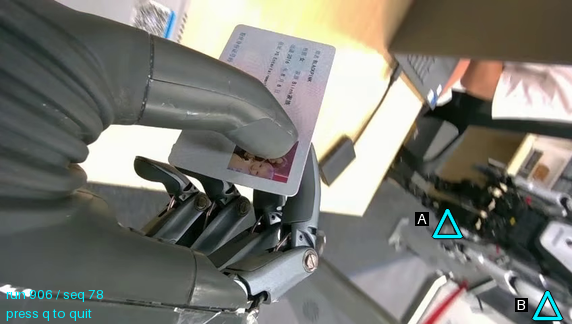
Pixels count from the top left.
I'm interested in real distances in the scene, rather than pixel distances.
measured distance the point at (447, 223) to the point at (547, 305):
61 centimetres
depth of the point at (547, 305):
146 centimetres
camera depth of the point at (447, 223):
192 centimetres
